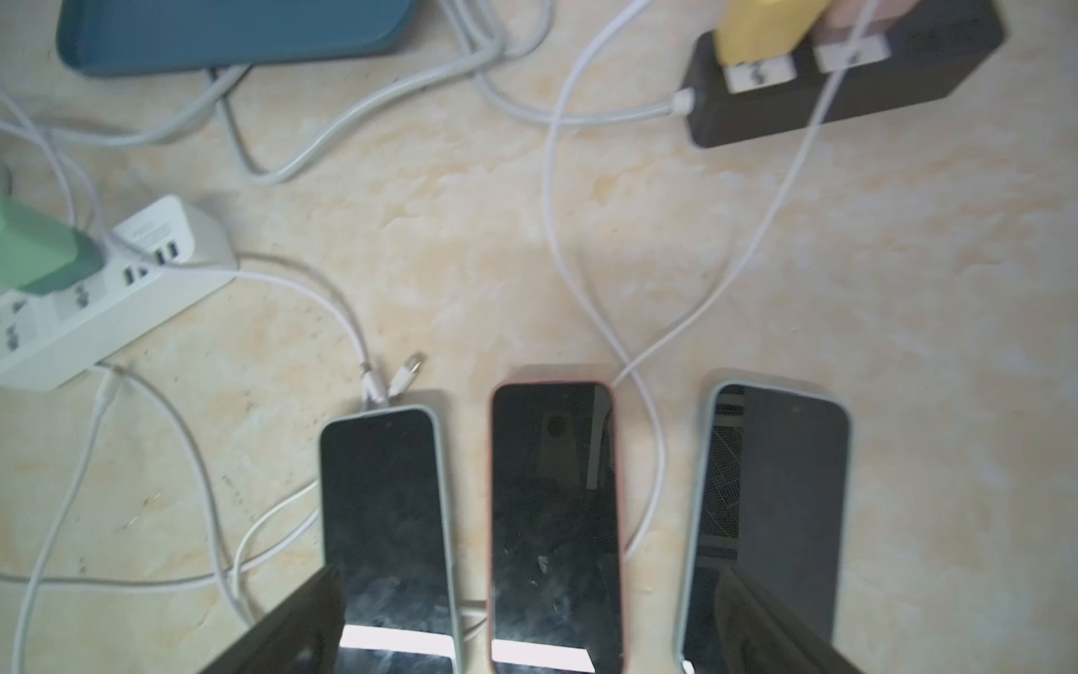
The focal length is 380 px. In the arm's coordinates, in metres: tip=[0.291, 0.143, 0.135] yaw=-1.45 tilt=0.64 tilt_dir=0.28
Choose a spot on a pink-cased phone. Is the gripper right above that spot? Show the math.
Pink-cased phone: at (554, 513)
Spot straight below the gripper: (559, 488)
Error right in the image ~ -0.003 m
Error up in the image ~ -0.013 m
Image right, in the arm's axes = (cos(yaw), sin(yaw)) = (cos(-1.45), sin(-1.45)) = (0.121, -0.993)
Image up, in the arm's axes = (-sin(yaw), cos(yaw)) = (0.993, 0.121)
Move = error right * image right + error up * image up = -0.003 * (0.121, -0.993) + (-0.013) * (0.993, 0.121) = (-0.013, 0.001) m
New position = tip + move = (0.291, 0.143) + (-0.013, 0.001) = (0.278, 0.144) m
Distance to move = sqrt((-0.013)**2 + 0.001**2) = 0.013 m
Lined up (within 0.02 m)? 0.013 < 0.02, so yes
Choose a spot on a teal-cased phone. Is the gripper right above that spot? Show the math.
Teal-cased phone: at (384, 513)
Spot straight below the gripper: (559, 488)
Error right in the image ~ -0.100 m
Error up in the image ~ -0.016 m
Image right, in the arm's axes = (cos(yaw), sin(yaw)) = (cos(-1.45), sin(-1.45)) = (0.121, -0.993)
Image up, in the arm's axes = (-sin(yaw), cos(yaw)) = (0.993, 0.121)
Move = error right * image right + error up * image up = -0.100 * (0.121, -0.993) + (-0.016) * (0.993, 0.121) = (-0.028, 0.097) m
New position = tip + move = (0.291, 0.143) + (-0.028, 0.097) = (0.263, 0.240) m
Distance to move = sqrt((-0.028)**2 + 0.097**2) = 0.101 m
Lined up (within 0.02 m)? 0.101 >= 0.02, so no
